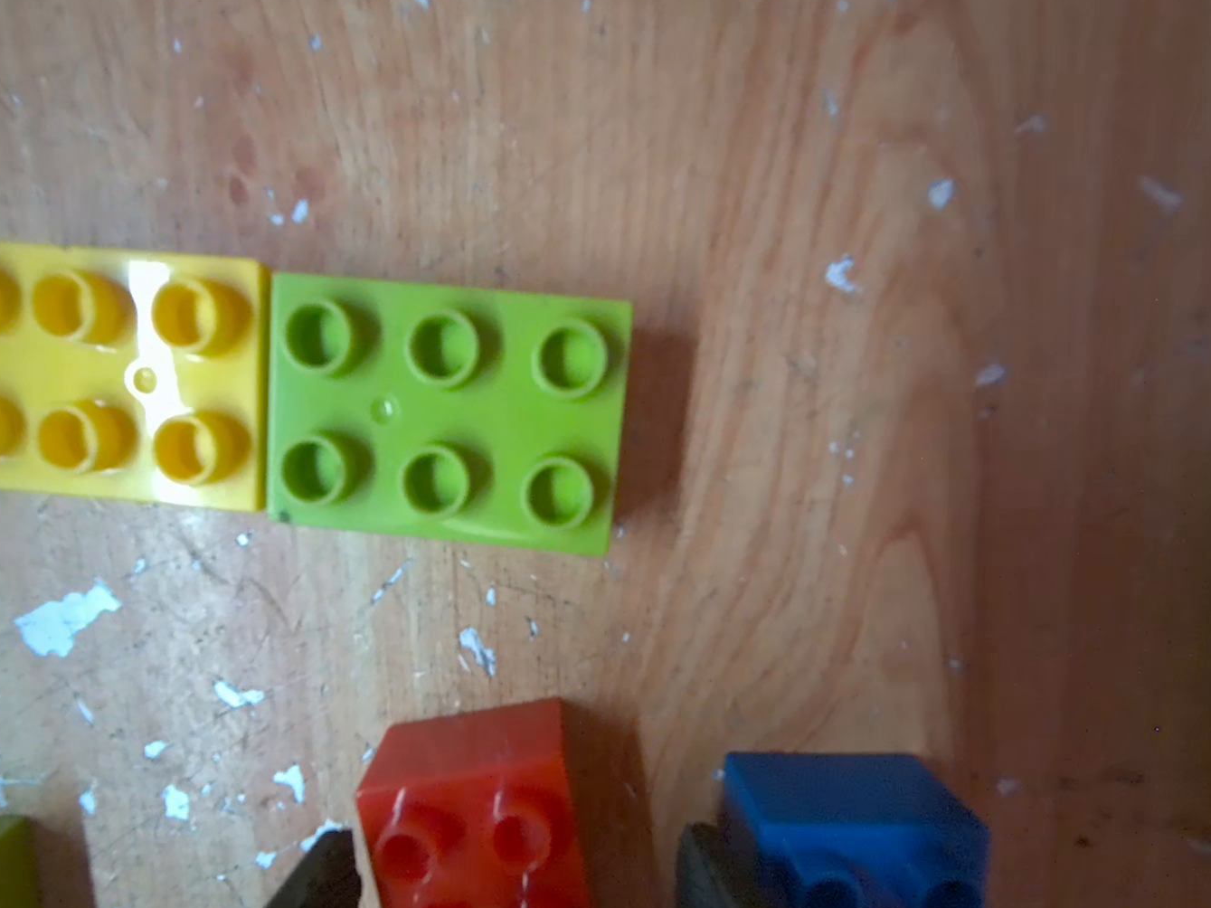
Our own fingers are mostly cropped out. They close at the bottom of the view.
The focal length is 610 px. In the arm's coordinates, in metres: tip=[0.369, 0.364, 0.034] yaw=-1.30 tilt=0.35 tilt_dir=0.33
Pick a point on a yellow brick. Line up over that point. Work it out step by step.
Yellow brick: at (89, 373)
Where the gripper would land: (522, 864)
Offset right in the image ≈ -0.061 m
Offset up in the image ≈ 0.070 m
Image right, in the arm's axes = (cos(yaw), sin(yaw)) = (cos(-1.30), sin(-1.30)) = (0.267, -0.964)
Image up, in the arm's axes = (-sin(yaw), cos(yaw)) = (0.964, 0.267)
Move = offset right · image right + offset up · image up = -0.061 · (0.267, -0.964) + 0.070 · (0.964, 0.267) = (0.051, 0.077) m
Goal = tip + move = (0.369, 0.364) + (0.051, 0.077) = (0.420, 0.441) m
Length of the move = √(0.051² + 0.077²) = 0.092 m
Already lined up (within 0.02 m)? 0.092 ≥ 0.02, so no
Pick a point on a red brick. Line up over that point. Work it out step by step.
Red brick: at (484, 890)
Where the gripper would land: (522, 864)
Offset right in the image ≈ -0.006 m
Offset up in the image ≈ 0.000 m
Image right, in the arm's axes = (cos(yaw), sin(yaw)) = (cos(-1.30), sin(-1.30)) = (0.267, -0.964)
Image up, in the arm's axes = (-sin(yaw), cos(yaw)) = (0.964, 0.267)
Move = offset right · image right + offset up · image up = -0.006 · (0.267, -0.964) + 0.000 · (0.964, 0.267) = (-0.002, 0.006) m
Goal = tip + move = (0.369, 0.364) + (-0.002, 0.006) = (0.367, 0.370) m
Length of the move = √((-0.002)² + 0.006²) = 0.006 m
Already lined up (within 0.02 m)? 0.006 < 0.02, so yes
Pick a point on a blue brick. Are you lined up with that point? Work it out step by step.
Blue brick: at (860, 832)
Where the gripper would land: (522, 864)
Offset right in the image ≈ 0.048 m
Offset up in the image ≈ 0.009 m
Image right, in the arm's axes = (cos(yaw), sin(yaw)) = (cos(-1.30), sin(-1.30)) = (0.267, -0.964)
Image up, in the arm's axes = (-sin(yaw), cos(yaw)) = (0.964, 0.267)
Move = offset right · image right + offset up · image up = 0.048 · (0.267, -0.964) + 0.009 · (0.964, 0.267) = (0.021, -0.044) m
Goal = tip + move = (0.369, 0.364) + (0.021, -0.044) = (0.390, 0.320) m
Length of the move = √(0.021² + (-0.044)²) = 0.049 m
Lined up (within 0.02 m)? 0.049 ≥ 0.02, so no
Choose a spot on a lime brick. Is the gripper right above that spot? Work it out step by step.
Lime brick: at (449, 411)
Where the gripper would land: (522, 864)
Offset right in the image ≈ -0.011 m
Offset up in the image ≈ 0.065 m
Image right, in the arm's axes = (cos(yaw), sin(yaw)) = (cos(-1.30), sin(-1.30)) = (0.267, -0.964)
Image up, in the arm's axes = (-sin(yaw), cos(yaw)) = (0.964, 0.267)
Move = offset right · image right + offset up · image up = -0.011 · (0.267, -0.964) + 0.065 · (0.964, 0.267) = (0.060, 0.028) m
Goal = tip + move = (0.369, 0.364) + (0.060, 0.028) = (0.429, 0.392) m
Length of the move = √(0.060² + 0.028²) = 0.066 m
Lined up (within 0.02 m)? 0.066 ≥ 0.02, so no
